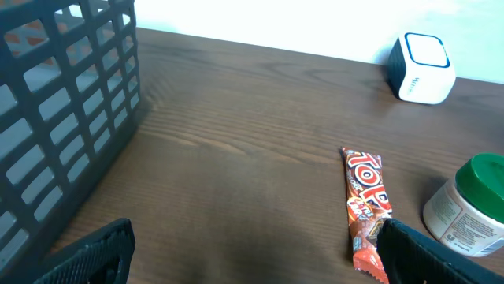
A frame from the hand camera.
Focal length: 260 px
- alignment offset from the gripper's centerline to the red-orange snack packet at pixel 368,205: 12.1 centimeters right; 10.6 centimeters down
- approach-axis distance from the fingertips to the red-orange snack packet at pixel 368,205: 14.2 centimeters
